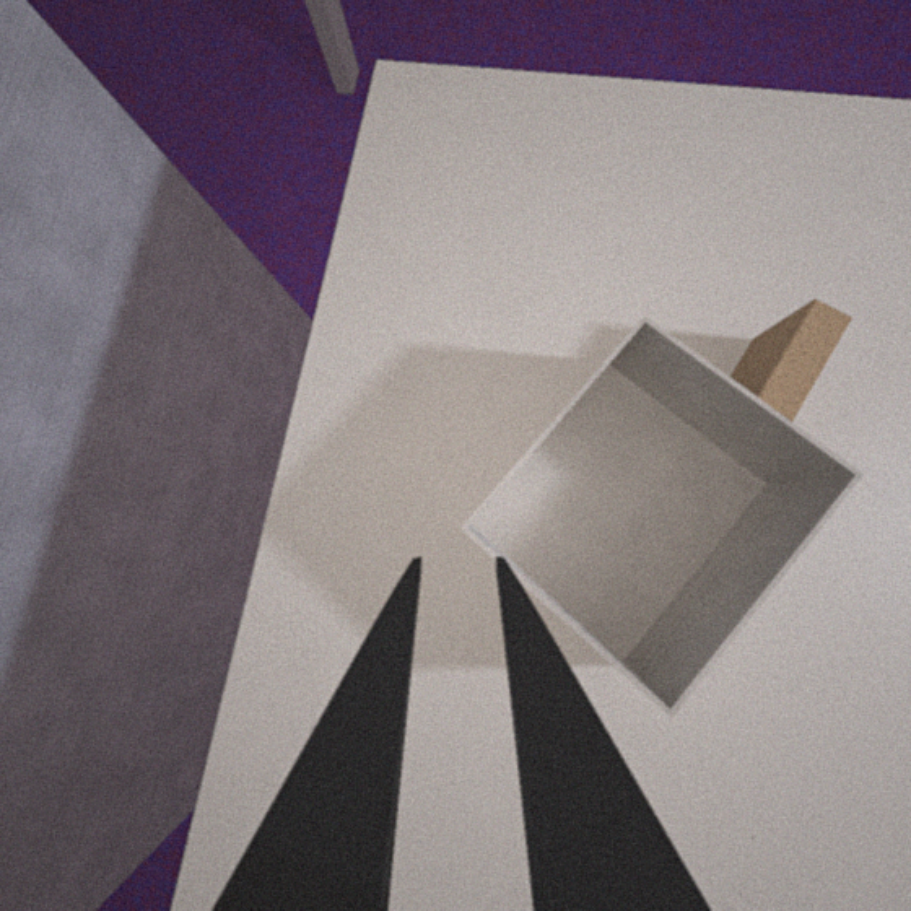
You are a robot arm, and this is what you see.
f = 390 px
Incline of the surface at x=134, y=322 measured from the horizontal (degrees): 90
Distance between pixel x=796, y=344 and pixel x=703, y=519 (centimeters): 10.4
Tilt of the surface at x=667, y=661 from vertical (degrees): 0
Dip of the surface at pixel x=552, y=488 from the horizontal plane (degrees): 0
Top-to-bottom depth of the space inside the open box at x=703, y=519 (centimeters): 5.7
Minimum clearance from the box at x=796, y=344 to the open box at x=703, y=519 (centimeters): 0.5
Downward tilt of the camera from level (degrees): 81
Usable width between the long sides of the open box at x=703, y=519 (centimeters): 11.7
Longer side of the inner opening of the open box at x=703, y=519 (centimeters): 13.5
